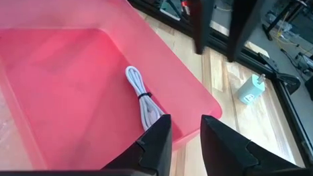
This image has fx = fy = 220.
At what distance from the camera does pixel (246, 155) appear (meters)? I'd say 0.07 m.
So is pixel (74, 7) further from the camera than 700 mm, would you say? No.
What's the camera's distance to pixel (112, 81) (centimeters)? About 30 cm.
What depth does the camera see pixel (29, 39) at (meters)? Its depth is about 0.29 m.
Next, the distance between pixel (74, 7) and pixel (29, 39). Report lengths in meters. Estimated: 0.08 m.
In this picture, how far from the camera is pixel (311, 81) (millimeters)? About 2951 mm.
